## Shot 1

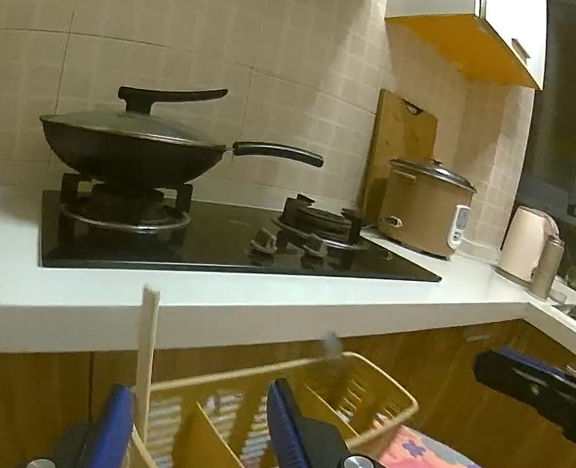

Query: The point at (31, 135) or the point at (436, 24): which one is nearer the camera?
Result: The point at (31, 135)
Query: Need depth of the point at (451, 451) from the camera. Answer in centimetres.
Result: 42 cm
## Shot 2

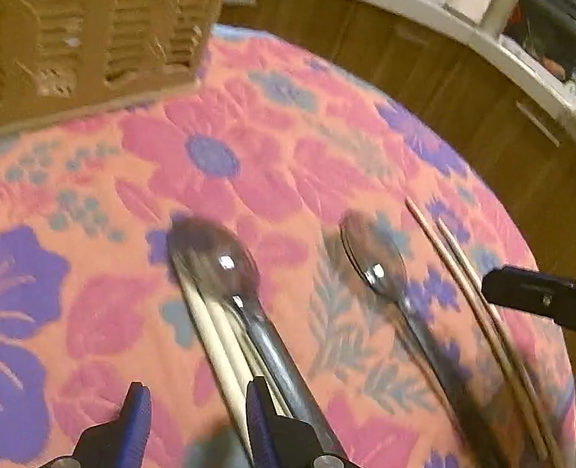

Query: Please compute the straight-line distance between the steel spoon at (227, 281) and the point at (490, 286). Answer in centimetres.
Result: 14 cm
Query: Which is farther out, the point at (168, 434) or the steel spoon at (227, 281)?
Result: The steel spoon at (227, 281)
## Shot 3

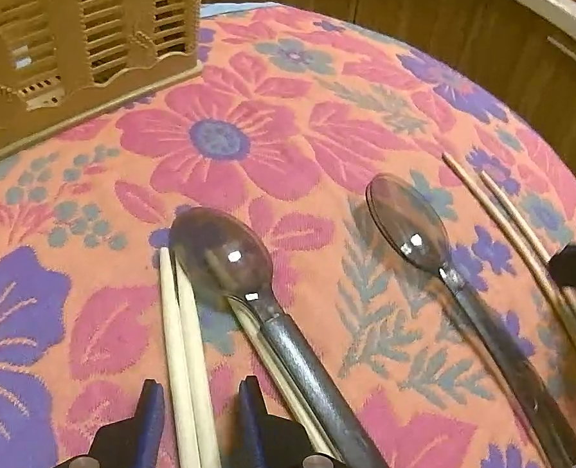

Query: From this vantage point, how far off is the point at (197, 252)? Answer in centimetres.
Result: 15 cm
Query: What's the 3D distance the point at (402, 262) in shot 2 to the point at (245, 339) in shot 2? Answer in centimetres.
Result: 10 cm
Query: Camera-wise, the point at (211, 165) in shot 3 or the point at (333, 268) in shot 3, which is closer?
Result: The point at (333, 268) in shot 3
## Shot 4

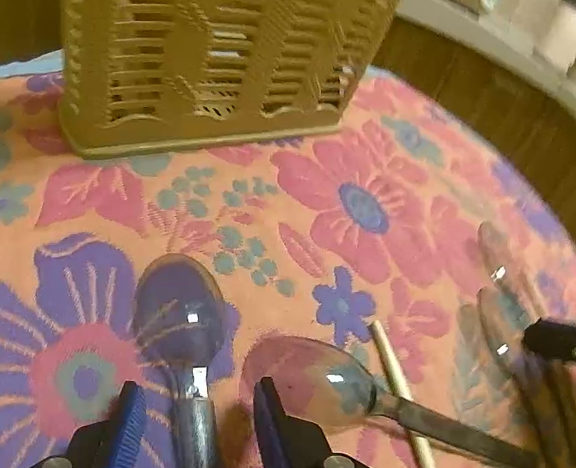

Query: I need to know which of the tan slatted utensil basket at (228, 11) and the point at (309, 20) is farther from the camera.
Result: The point at (309, 20)
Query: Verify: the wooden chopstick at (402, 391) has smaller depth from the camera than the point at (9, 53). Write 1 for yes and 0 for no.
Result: 1
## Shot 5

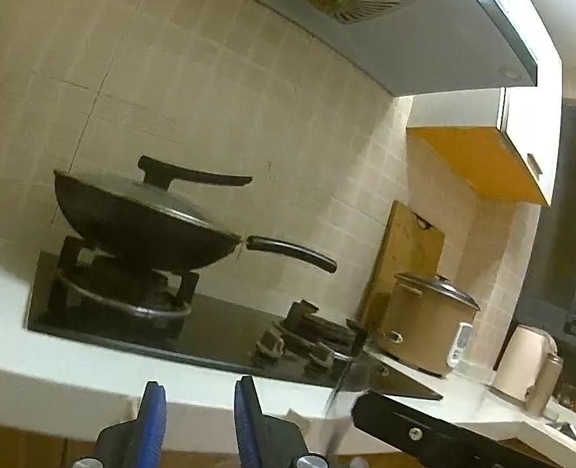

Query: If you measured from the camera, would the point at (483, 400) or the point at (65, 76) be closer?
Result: The point at (65, 76)
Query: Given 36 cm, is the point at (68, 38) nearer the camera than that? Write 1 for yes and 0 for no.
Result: 0
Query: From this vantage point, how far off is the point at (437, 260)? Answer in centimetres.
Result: 140 cm
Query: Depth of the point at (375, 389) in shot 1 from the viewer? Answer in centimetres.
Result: 27 cm
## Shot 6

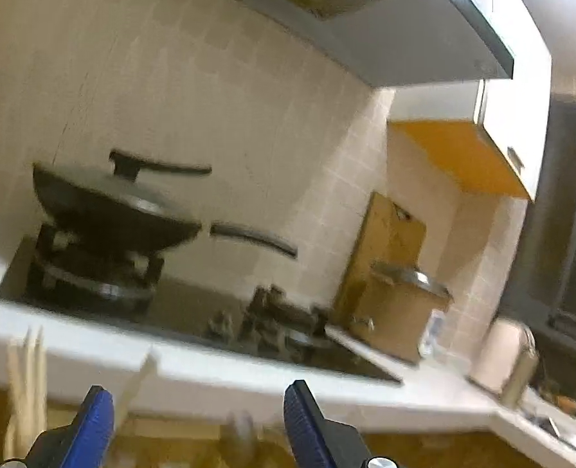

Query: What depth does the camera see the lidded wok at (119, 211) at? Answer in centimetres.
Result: 51 cm
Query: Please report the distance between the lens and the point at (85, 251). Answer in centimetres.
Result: 58 cm
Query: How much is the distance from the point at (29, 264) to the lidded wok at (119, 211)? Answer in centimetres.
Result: 17 cm
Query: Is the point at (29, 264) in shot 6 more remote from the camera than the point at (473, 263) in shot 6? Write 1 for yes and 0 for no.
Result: 0
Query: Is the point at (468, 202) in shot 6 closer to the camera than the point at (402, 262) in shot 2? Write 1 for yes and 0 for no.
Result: 0
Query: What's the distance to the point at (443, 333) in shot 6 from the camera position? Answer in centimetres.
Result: 143 cm
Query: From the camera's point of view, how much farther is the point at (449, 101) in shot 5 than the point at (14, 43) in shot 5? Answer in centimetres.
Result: 52 cm
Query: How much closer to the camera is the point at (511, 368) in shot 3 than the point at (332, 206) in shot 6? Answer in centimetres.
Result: 106 cm
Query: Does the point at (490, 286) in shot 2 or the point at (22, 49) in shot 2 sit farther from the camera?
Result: The point at (490, 286) in shot 2
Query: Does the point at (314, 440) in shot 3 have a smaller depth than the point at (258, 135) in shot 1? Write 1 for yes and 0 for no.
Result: 1
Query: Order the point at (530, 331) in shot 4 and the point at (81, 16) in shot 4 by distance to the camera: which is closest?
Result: The point at (81, 16) in shot 4
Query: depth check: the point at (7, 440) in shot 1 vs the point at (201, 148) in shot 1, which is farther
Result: The point at (201, 148) in shot 1
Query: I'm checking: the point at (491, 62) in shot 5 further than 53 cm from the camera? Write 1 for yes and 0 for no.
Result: 1
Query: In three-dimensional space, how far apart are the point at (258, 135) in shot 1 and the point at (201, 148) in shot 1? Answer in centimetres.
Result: 50 cm
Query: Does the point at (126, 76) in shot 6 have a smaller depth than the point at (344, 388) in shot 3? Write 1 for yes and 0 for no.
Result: 0
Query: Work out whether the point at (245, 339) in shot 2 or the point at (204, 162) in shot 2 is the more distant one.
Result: The point at (204, 162) in shot 2
